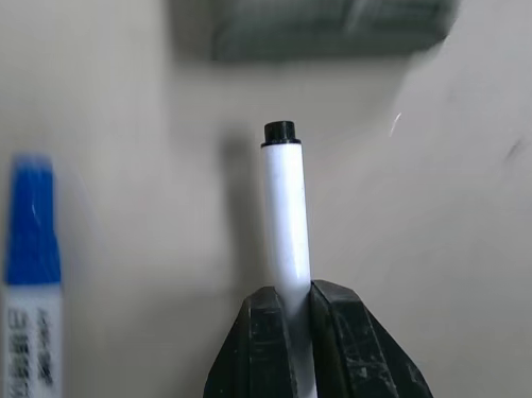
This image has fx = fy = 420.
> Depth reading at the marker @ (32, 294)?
~4.2 inches
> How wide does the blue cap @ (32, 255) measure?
~0.4 inches
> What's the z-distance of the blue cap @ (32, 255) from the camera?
~4.1 inches
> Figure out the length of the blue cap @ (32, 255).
~1.3 inches
